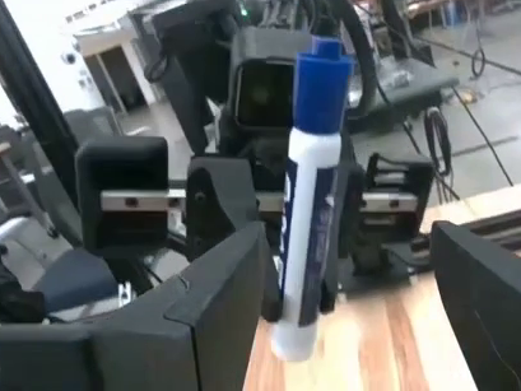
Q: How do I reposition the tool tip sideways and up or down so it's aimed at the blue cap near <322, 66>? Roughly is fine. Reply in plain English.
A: The in-plane displacement between the gripper axis and the blue cap near <322, 66> amounts to 1 centimeter to the left and 4 centimeters up.
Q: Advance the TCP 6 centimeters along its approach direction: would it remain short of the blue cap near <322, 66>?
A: No.
